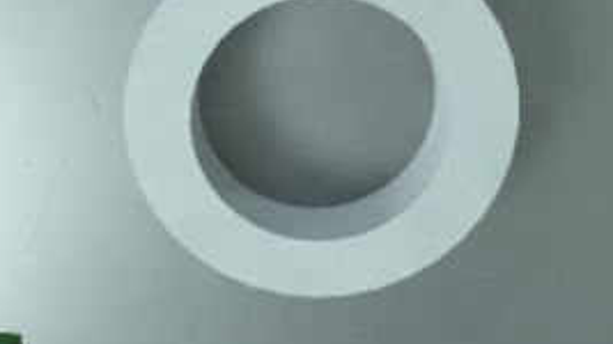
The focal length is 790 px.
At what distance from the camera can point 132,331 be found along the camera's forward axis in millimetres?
284

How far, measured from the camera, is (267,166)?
0.261 metres

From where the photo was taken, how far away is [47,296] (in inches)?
10.93

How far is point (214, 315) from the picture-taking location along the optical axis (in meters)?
0.282

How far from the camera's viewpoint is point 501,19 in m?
0.245

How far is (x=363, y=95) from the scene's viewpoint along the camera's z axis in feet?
0.831

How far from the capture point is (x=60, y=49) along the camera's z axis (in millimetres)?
244

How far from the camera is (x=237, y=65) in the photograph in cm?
24.8
